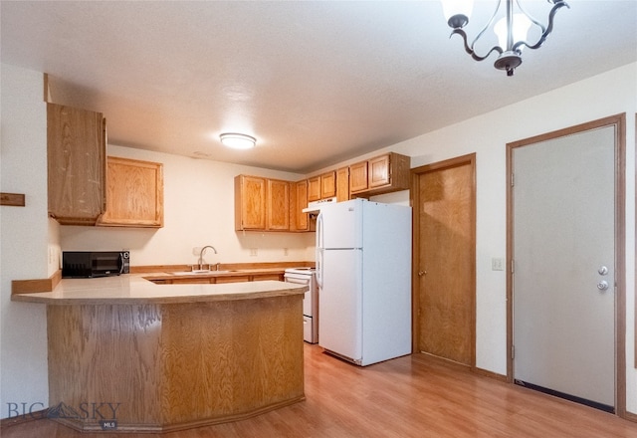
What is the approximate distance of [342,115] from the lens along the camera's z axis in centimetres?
329

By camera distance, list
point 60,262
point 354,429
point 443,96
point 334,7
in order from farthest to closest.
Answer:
point 60,262, point 443,96, point 354,429, point 334,7

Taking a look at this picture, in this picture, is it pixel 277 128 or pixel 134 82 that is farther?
pixel 277 128

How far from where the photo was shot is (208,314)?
2281mm

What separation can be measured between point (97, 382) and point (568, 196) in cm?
367

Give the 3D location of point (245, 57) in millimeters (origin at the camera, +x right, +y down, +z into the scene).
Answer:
(-484, -1071, 2256)

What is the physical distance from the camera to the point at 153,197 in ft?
13.7

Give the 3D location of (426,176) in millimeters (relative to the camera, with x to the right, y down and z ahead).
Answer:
(1237, -485, 3902)

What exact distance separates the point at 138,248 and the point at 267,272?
1.66 m

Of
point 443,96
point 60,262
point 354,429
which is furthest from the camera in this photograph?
point 60,262

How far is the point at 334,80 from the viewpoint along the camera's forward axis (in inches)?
101

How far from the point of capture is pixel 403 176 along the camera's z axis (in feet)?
12.8

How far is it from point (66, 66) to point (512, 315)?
4.00 meters

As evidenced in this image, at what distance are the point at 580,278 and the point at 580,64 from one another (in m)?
1.56

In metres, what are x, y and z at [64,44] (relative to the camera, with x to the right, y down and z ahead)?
(-1.57, -1.08, 2.11)

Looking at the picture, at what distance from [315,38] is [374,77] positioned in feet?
2.14

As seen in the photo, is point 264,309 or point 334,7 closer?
point 334,7

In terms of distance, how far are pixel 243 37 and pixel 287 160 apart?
116 inches

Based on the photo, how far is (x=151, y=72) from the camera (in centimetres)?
244

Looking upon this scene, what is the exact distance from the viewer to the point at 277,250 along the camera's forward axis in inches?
217

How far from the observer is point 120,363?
2.21m

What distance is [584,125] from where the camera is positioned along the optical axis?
2.60 meters

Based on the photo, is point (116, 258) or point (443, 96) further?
point (116, 258)
